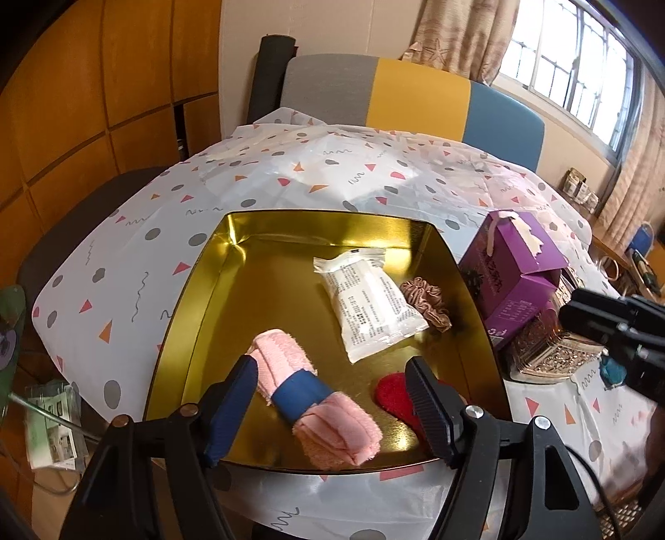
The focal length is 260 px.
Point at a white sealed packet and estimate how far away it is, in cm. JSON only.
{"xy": [369, 307], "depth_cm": 23.5}
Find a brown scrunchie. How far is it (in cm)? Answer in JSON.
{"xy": [428, 299], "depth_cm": 26.8}
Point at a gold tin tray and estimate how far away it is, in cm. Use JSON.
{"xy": [199, 315], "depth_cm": 24.0}
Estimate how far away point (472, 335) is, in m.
0.220
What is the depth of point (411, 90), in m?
0.711
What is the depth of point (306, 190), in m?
0.434
